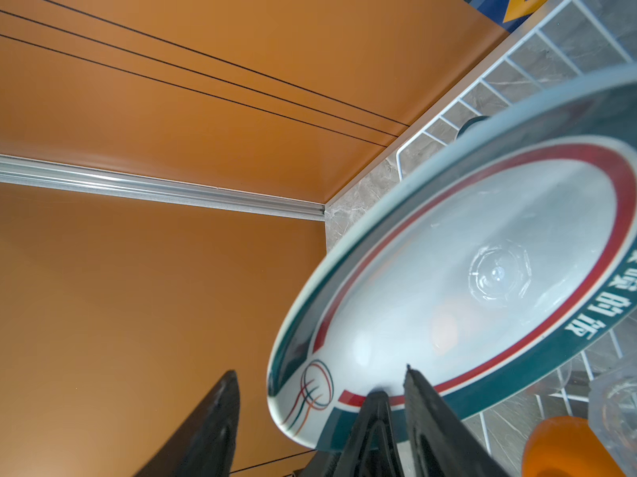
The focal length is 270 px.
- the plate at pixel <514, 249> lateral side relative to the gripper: Right.
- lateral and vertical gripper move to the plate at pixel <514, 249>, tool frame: 0.09 m right; 0.02 m up.
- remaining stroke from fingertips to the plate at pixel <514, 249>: 0.05 m.
